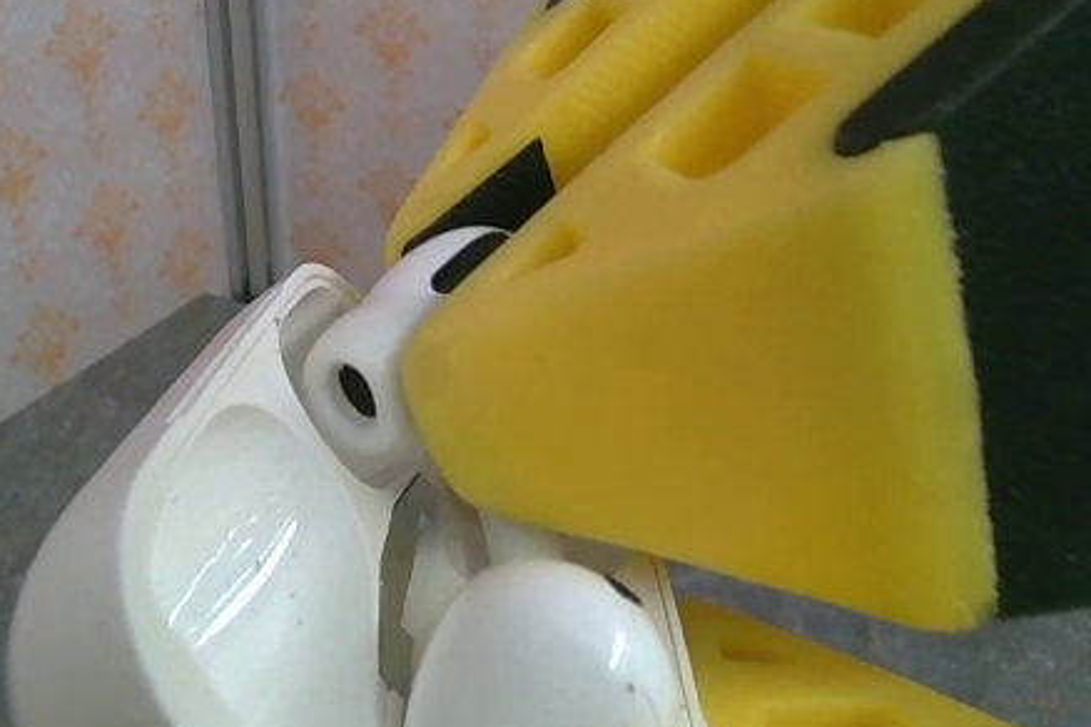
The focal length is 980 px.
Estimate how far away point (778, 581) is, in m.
0.066
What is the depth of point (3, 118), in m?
0.587
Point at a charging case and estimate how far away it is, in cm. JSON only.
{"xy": [203, 703], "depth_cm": 5.4}
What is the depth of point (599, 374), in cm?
6.2
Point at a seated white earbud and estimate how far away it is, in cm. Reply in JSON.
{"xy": [546, 715], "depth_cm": 5.9}
